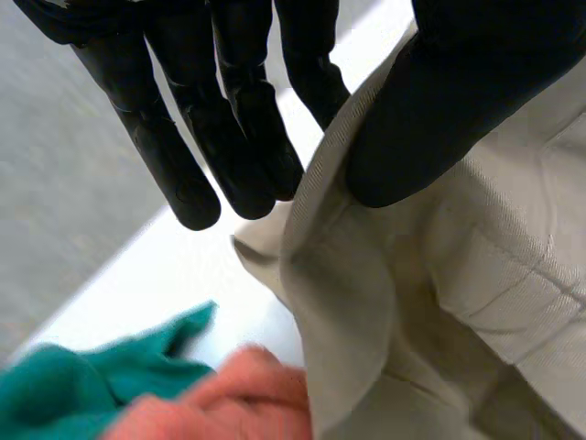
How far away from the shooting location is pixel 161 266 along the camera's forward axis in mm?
544

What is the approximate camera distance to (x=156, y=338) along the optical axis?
343 millimetres

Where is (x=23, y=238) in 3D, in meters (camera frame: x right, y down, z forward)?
(-0.461, 0.027, 0.607)

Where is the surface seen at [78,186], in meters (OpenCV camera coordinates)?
(-0.383, -0.065, 0.633)

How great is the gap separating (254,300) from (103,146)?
459mm

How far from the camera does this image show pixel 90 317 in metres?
0.562

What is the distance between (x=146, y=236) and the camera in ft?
2.186

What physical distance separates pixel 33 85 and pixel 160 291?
396mm

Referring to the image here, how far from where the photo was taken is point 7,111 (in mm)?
556

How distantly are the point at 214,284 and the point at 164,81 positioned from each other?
43.9cm

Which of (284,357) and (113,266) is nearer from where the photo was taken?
(284,357)

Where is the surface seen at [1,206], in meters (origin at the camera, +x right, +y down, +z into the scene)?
(-0.476, -0.027, 0.580)

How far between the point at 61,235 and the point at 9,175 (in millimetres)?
124

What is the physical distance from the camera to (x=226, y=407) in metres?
0.208

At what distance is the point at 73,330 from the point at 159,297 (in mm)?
200

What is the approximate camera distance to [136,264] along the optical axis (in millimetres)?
601

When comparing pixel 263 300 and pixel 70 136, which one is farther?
pixel 70 136

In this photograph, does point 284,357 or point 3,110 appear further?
point 3,110

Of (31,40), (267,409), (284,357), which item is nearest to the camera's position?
(267,409)

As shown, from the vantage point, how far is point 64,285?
65.9 cm

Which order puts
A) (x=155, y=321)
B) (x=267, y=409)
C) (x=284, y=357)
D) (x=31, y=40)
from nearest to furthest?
(x=267, y=409)
(x=284, y=357)
(x=155, y=321)
(x=31, y=40)

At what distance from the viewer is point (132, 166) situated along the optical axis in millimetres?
675

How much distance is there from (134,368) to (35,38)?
1.752 ft
